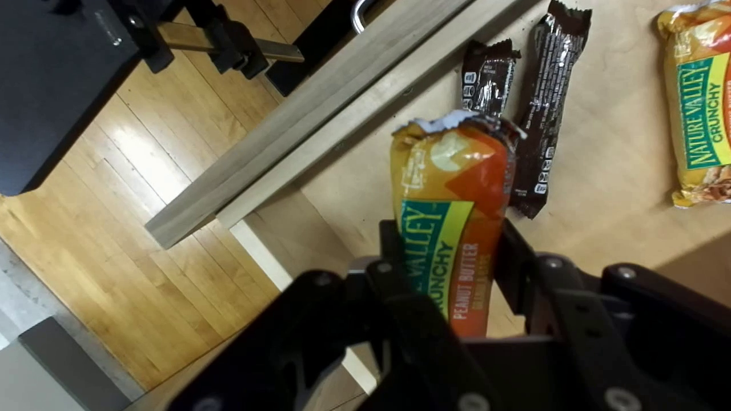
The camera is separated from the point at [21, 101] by 289 mm.
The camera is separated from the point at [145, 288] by 1324 mm.
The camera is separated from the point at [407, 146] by 142 mm.
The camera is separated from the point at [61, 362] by 1382 mm.
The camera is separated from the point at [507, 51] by 266 mm.
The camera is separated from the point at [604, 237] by 308 mm.
